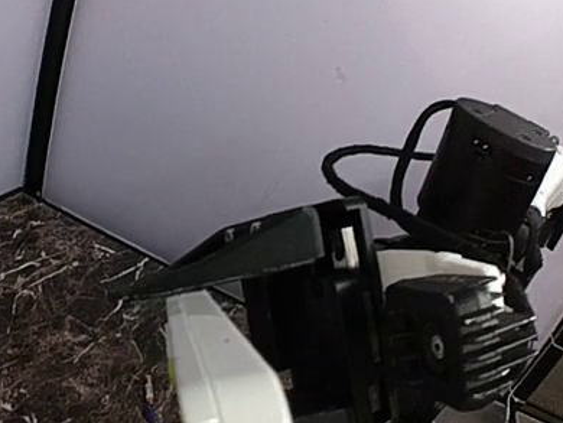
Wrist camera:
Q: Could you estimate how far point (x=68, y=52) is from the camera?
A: I'd say 83.0 centimetres.
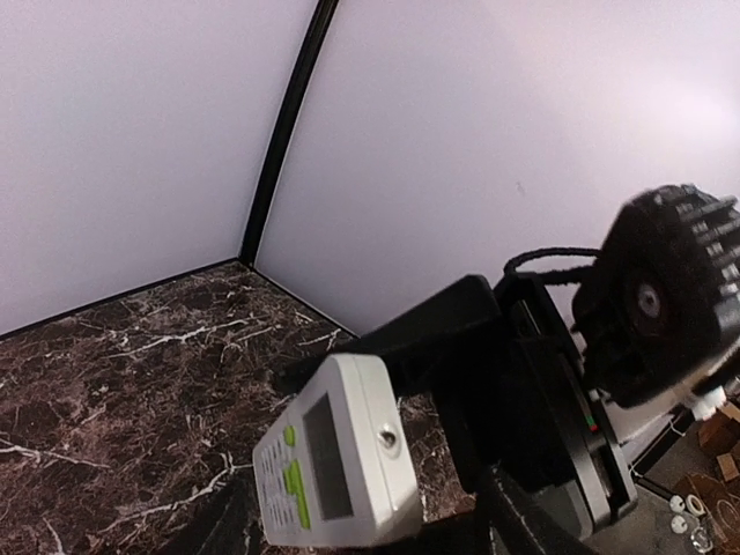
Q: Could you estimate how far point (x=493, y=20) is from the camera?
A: I'd say 57.9 centimetres.
